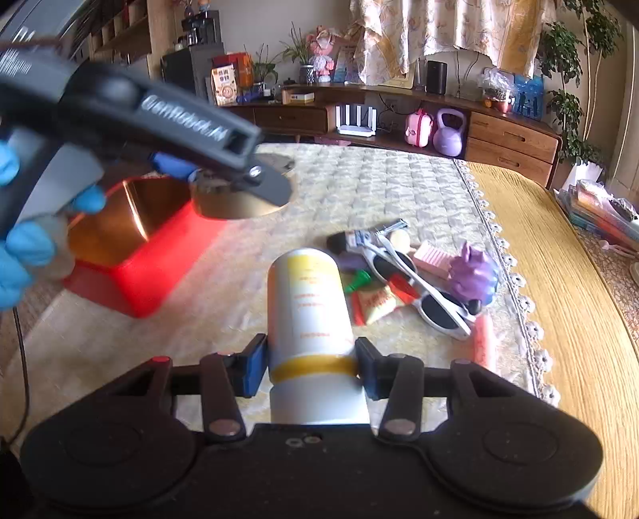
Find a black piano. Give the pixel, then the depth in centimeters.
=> This photo doesn't show any black piano.
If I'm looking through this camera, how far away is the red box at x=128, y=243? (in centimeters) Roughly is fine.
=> 37 centimetres or so.
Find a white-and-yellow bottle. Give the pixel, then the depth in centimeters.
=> x=310, y=315, 12 centimetres
